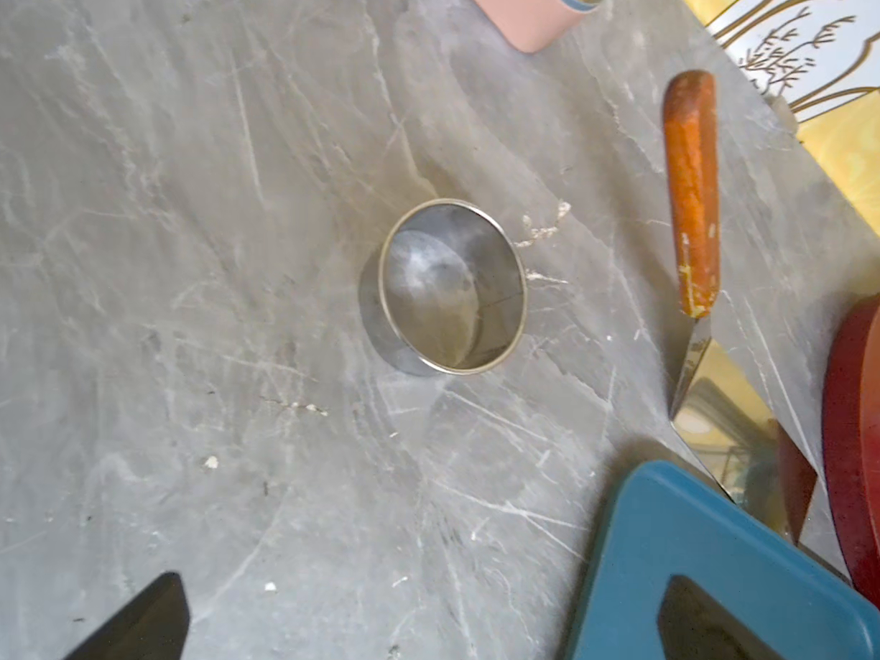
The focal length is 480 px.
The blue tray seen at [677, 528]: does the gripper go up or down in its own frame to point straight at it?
In the gripper's own frame, the vertical direction toward the blue tray seen at [677, 528] is down.
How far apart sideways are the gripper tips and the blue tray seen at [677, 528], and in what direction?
Roughly 15.0 centimetres right for the blue tray seen at [677, 528].
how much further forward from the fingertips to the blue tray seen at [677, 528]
Around 13.4 centimetres to go.
